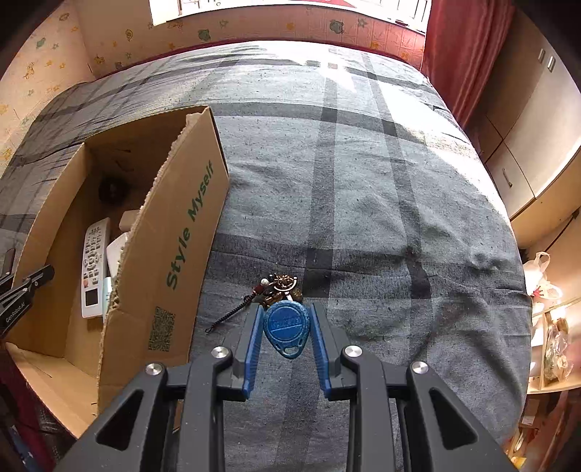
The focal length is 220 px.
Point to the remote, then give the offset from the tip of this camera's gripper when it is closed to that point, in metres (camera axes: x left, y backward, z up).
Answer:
(93, 269), offset (0.241, -0.073, 0.015)

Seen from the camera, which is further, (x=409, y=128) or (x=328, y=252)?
(x=409, y=128)

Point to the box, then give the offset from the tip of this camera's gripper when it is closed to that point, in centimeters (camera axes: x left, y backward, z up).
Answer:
[182, 232], offset (8.4, -3.6, 5.2)

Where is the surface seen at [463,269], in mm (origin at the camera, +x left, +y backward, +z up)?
(-224, -218, -22)

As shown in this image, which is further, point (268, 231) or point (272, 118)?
point (272, 118)

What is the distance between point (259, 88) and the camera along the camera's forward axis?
39.8cm

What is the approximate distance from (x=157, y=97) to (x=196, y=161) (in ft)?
1.607

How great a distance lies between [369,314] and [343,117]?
339 mm

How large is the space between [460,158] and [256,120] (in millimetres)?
398

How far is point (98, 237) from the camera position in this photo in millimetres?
216

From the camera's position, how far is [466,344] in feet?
0.588

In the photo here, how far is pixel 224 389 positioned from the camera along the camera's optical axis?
0.205ft

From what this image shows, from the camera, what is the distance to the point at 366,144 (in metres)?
0.315

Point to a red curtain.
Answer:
[458, 51]

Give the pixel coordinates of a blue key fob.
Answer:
(287, 327)

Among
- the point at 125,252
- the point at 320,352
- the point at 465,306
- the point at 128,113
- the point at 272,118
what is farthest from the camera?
the point at 128,113

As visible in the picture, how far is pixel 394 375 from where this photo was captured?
2.66 inches

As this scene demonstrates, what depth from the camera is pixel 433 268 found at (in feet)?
0.741

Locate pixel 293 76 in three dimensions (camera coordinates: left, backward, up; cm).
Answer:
(-1.7, -43.0, 43.6)

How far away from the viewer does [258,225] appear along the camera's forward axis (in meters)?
0.248

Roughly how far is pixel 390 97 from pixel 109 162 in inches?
23.32
